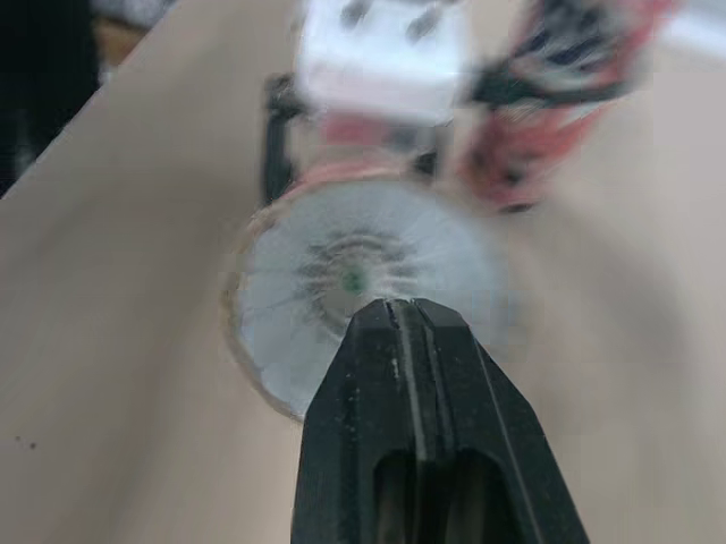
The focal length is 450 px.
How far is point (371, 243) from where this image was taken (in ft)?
0.410

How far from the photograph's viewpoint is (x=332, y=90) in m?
0.119

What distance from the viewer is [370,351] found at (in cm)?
6.8

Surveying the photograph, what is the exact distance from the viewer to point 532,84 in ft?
0.744

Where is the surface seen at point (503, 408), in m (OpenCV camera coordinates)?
(0.019, 0.019, 0.062)

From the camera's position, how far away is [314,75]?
11.7 centimetres

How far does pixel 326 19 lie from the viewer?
0.117m

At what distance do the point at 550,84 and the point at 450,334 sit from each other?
200 mm

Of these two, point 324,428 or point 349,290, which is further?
point 349,290

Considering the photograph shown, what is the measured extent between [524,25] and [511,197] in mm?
97

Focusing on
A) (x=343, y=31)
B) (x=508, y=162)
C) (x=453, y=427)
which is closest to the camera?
(x=453, y=427)

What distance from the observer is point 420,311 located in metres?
0.080

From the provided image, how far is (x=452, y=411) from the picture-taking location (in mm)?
59

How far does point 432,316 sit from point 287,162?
135 millimetres

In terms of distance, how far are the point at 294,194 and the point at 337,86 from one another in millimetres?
31

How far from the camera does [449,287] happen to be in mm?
123

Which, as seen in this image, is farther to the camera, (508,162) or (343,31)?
(508,162)

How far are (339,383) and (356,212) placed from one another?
2.60 inches

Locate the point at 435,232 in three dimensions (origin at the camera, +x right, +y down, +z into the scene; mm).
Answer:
(19, -11, 124)

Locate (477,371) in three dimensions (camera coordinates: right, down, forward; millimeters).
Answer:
(17, 15, 66)

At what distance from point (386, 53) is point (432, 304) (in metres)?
0.071

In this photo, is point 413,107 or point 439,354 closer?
point 439,354

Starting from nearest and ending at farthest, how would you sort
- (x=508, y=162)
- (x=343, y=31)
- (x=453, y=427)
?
(x=453, y=427)
(x=343, y=31)
(x=508, y=162)
